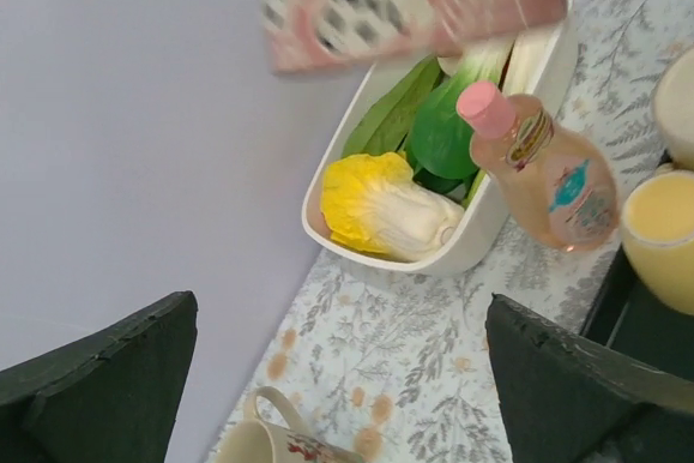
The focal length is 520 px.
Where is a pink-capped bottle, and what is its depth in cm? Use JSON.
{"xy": [545, 164], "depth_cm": 38.1}
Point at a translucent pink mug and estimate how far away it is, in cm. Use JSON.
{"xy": [358, 2], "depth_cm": 12.5}
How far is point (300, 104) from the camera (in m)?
0.678
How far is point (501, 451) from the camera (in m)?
0.446
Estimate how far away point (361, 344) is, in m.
0.615
